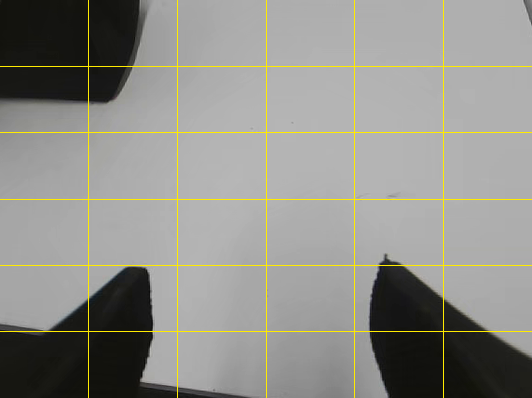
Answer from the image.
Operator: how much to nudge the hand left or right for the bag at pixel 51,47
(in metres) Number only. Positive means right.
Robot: -0.181
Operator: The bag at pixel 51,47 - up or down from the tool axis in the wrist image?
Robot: up
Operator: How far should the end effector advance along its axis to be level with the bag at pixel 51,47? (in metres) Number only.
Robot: 0.334
